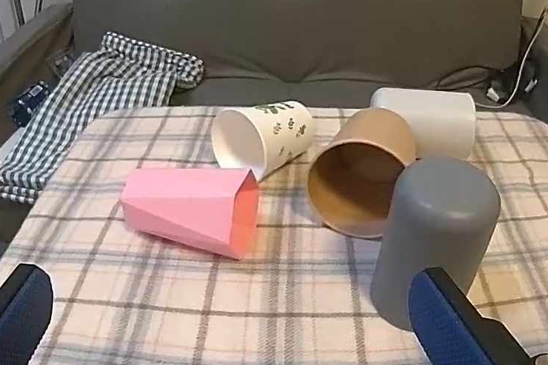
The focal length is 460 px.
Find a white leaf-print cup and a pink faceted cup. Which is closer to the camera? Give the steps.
White leaf-print cup: pixel (261, 135), depth ≈ 38.3 cm
Pink faceted cup: pixel (189, 212), depth ≈ 32.1 cm
Comparison: 32.1 < 38.3
Closer: pink faceted cup
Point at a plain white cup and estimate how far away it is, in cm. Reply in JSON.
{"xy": [428, 121], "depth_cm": 40.0}
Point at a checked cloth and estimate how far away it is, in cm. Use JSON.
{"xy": [97, 95], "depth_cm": 92.4}
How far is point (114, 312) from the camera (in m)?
0.298
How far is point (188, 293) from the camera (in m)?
0.313
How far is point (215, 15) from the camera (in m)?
1.065
